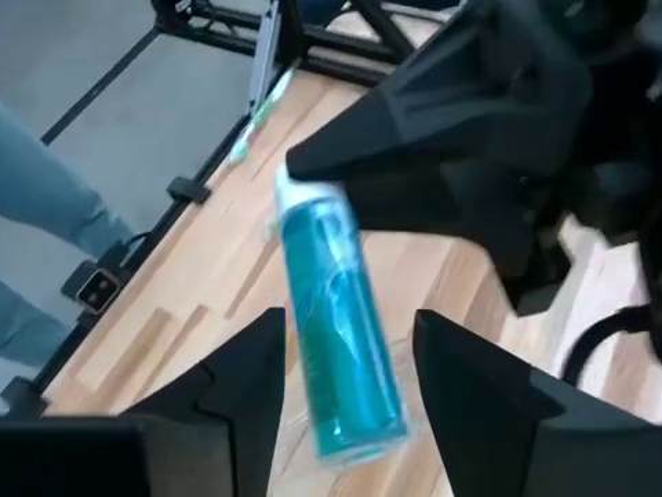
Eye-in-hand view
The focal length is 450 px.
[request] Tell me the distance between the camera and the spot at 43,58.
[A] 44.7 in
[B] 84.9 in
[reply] B
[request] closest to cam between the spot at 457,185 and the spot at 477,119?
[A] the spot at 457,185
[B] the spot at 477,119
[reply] B
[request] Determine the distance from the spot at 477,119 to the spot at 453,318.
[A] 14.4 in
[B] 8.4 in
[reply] A
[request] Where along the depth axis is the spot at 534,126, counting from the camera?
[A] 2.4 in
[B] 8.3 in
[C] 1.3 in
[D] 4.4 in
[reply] D
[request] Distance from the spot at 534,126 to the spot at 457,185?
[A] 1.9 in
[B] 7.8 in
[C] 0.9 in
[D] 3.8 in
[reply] A
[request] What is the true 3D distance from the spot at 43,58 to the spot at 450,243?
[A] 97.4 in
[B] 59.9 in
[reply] A
